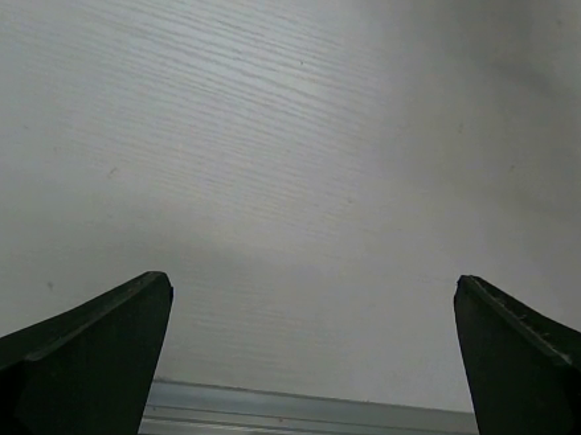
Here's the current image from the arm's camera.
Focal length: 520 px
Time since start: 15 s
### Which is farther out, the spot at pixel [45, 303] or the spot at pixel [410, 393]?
the spot at pixel [410, 393]

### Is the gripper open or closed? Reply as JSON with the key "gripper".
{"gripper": "open"}

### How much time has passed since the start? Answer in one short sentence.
15 s have passed since the start.

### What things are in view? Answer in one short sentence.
A pale grained surface, a grey metallic-looking strip and two dark gripper fingers are in view.

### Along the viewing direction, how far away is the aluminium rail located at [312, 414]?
34.5 centimeters

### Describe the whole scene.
The camera looks down on a pale grey-white surface with a faint wood-like grain and a few small marks. Two dark gripper fingers reach in from the lower left and lower right with a gap between them. A grey metallic-looking strip runs along the bottom edge, and a soft shadow darkens the upper right.

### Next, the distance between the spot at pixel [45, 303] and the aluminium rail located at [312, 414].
17.9 centimeters

